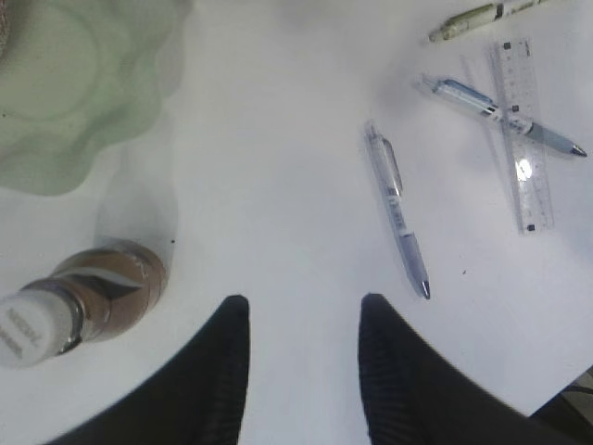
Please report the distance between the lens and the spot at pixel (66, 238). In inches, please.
I'd estimate 14 inches.

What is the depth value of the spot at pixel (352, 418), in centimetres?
Maybe 37 centimetres.

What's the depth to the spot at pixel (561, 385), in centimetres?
I'd say 38 centimetres.

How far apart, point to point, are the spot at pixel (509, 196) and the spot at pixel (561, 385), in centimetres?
They're about 16 centimetres apart.

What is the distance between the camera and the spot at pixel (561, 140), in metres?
Approximately 0.38 metres.

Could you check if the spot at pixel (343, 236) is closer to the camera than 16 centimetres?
no

